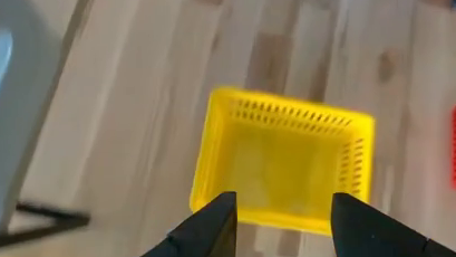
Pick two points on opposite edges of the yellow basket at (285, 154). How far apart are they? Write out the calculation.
Physical size: about 11.4 cm
Opposite edges: (274, 225), (298, 100)
Size in the image = sqrt((298 - 274)^2 + (225 - 100)^2) = 127 px
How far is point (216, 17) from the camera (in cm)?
40.5
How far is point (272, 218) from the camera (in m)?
0.315
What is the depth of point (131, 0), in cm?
39.7
